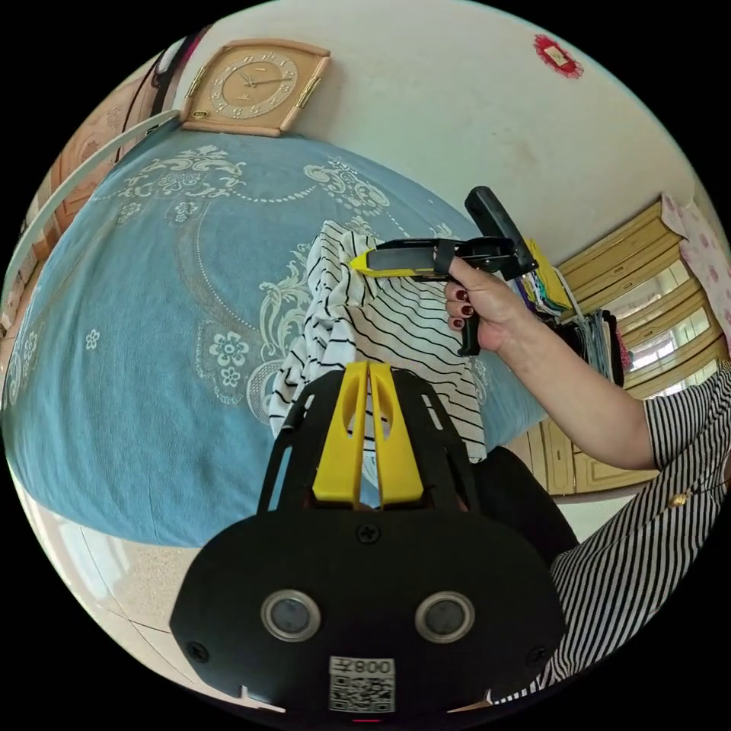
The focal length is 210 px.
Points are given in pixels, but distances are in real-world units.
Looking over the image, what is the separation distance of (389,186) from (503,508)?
94.7 cm

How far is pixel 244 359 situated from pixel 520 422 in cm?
62.0

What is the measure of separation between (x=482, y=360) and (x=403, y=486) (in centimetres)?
46.9

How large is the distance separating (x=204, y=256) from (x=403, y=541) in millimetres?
356

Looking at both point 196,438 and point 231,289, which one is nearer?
point 196,438

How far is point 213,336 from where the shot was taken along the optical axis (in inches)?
7.88

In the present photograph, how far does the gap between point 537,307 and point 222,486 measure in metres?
1.36

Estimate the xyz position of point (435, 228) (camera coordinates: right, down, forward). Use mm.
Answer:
(230, -491, 616)

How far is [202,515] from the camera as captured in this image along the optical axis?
0.457ft

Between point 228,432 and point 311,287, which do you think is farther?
point 311,287

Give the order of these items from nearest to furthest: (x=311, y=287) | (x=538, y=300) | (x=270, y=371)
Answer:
1. (x=270, y=371)
2. (x=311, y=287)
3. (x=538, y=300)

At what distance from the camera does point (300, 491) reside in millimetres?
61

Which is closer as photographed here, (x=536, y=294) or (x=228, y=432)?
(x=228, y=432)

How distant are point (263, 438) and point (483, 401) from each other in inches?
15.92

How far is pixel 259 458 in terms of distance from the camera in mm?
188

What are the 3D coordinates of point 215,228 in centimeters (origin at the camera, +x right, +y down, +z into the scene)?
(-23.8, -22.3, 23.6)

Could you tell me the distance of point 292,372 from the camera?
21.6 cm

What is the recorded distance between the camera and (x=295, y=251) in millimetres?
297

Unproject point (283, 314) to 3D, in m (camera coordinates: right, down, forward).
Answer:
(-0.108, -0.073, 0.253)

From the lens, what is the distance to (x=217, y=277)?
8.67 inches

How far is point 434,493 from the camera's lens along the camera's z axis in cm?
6.1

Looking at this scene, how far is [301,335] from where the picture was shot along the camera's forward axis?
251 millimetres

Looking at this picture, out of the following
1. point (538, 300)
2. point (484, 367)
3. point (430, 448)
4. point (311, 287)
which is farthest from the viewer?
point (538, 300)
